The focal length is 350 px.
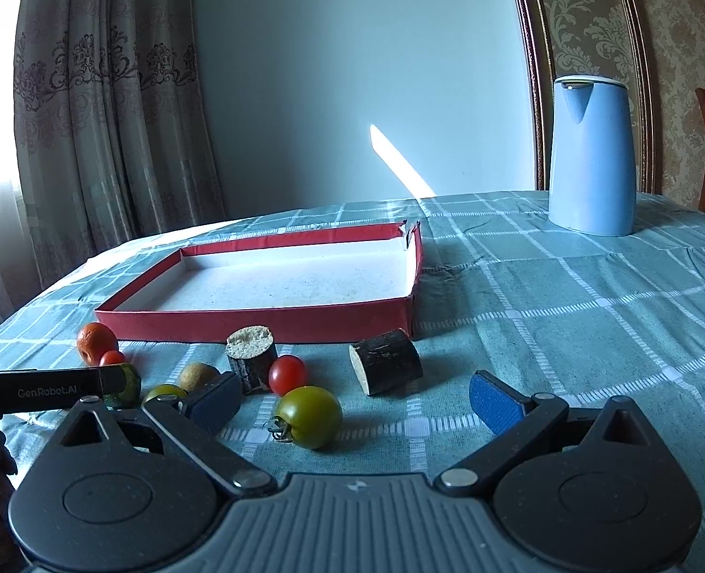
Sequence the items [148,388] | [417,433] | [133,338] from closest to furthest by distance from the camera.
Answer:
[417,433], [148,388], [133,338]

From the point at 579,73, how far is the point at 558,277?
2.856 ft

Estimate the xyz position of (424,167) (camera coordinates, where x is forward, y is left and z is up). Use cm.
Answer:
(111.2, -23.7, 39.4)

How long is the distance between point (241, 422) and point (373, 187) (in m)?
1.10

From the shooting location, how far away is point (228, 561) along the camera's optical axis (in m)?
0.04

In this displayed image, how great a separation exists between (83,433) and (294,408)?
4.33 inches

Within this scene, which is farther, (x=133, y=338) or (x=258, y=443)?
(x=133, y=338)

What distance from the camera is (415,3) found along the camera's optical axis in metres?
0.88

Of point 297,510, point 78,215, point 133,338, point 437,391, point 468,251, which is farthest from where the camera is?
point 78,215

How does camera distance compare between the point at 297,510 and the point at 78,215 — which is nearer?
the point at 297,510

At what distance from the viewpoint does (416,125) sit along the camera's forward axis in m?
1.06

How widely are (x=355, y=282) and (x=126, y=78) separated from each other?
3.674ft

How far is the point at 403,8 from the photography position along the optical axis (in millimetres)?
899

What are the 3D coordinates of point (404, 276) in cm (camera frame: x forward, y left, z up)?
(35.4, -5.2, 1.0)

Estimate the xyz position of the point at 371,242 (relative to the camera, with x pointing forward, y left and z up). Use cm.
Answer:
(42.0, -2.2, 5.3)

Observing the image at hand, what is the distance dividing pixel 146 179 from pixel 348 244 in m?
0.95

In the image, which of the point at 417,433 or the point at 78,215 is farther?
the point at 78,215

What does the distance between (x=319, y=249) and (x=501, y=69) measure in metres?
0.92

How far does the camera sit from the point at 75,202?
0.80 metres

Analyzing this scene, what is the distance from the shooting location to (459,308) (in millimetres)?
284

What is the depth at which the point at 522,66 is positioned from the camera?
84.7 centimetres

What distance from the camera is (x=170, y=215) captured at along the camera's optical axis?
1.22m

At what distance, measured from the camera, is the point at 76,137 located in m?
0.74
